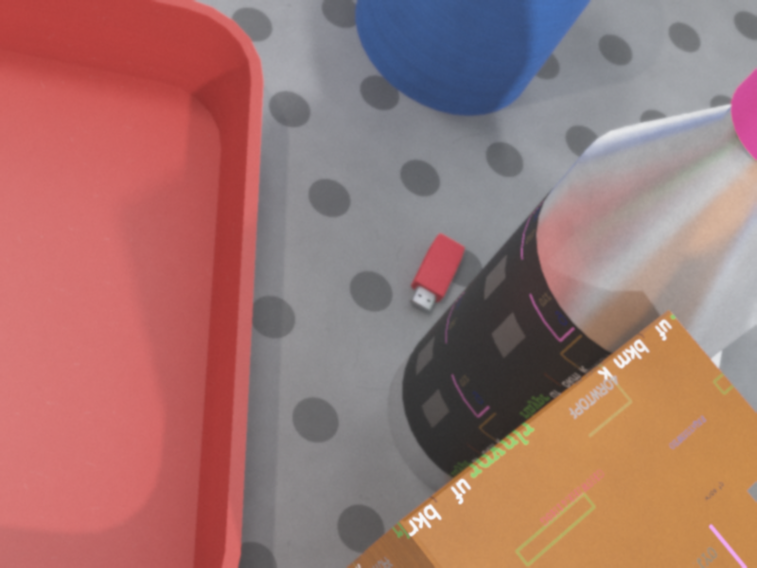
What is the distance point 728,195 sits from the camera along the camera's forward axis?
0.316 m

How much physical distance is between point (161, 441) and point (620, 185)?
175 mm

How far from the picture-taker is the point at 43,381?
42.1 cm

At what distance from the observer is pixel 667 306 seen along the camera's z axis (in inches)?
13.13

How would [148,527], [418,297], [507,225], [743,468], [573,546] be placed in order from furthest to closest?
[507,225] → [418,297] → [148,527] → [743,468] → [573,546]

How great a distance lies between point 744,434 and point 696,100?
29.7cm

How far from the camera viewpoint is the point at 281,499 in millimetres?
433

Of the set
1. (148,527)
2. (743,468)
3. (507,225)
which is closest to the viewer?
(743,468)

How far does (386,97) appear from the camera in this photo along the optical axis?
524 mm

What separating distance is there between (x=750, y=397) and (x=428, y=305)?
5.36 inches

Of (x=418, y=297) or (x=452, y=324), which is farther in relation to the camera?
(x=418, y=297)

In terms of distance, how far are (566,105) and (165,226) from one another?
18.6 cm

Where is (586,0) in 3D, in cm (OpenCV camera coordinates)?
(7.6, -10.3, 48.6)

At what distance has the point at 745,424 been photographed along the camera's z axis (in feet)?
1.030

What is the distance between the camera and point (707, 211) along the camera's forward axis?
0.320 meters

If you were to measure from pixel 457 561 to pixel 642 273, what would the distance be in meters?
0.097

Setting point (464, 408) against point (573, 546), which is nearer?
point (573, 546)

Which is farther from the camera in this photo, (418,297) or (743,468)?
(418,297)

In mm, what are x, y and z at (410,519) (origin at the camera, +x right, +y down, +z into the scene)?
(7, 48, 274)

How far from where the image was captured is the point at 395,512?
0.445m

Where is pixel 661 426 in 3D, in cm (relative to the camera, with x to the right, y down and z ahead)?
(6.5, 3.3, 30.6)

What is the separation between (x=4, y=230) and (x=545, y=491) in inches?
9.01

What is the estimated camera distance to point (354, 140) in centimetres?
50.9
